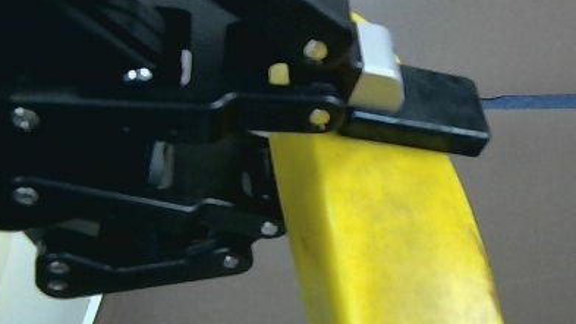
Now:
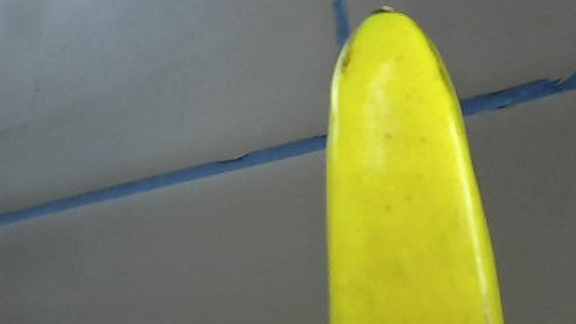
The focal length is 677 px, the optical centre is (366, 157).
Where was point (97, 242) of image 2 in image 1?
hidden
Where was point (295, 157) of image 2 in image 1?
[562, 110]
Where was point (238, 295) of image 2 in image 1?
hidden
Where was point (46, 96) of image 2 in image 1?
out of view
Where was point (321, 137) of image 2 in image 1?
out of view
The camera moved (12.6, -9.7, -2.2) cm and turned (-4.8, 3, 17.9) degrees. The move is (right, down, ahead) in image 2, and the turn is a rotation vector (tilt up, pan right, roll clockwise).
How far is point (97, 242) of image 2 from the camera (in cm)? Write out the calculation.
Same point in image 1: hidden, so can't triangulate
Depth by eye ≈ 52.8 cm
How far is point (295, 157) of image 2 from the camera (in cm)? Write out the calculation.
Same point in image 1: (562, 110)
Lens distortion: small
With the camera's turn undone = (562, 110) rotated by (4.8, -3, -17.9) degrees = (494, 2)
Disparity in x = 494 - 295 = 199 px
Pixels from centre = 494 - 366 = 128 px
Depth = (focal length * move right - pixels from centre * move ahead) / disparity = (677 * 12.6 - 128 * (-2.2)) / 199 = (8530.2 - (-281.6)) / 199 = 8811.8 / 199 = 44.3 cm
